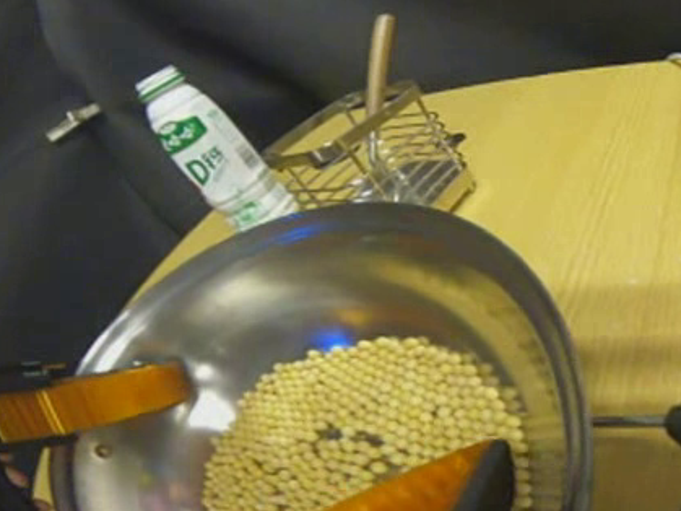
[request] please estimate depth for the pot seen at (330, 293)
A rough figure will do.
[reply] 10 inches
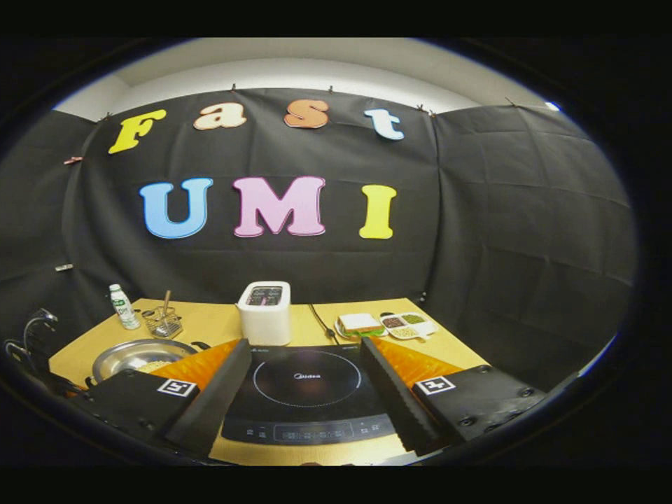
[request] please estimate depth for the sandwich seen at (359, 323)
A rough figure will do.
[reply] 23 inches
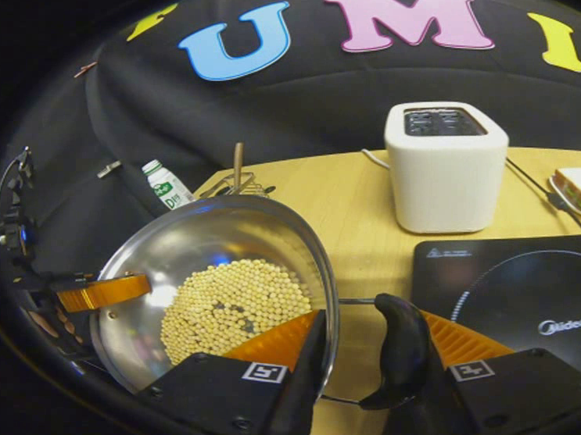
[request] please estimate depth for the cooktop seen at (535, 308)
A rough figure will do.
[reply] 4 inches
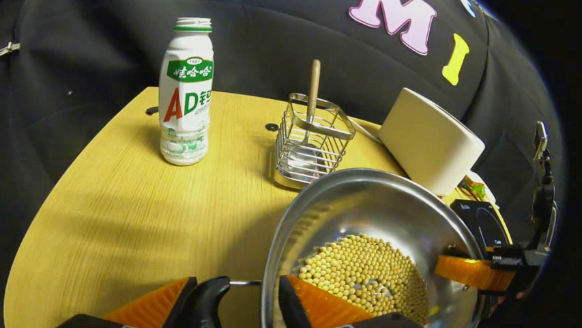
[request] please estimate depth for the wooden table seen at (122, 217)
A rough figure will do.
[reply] 6 inches
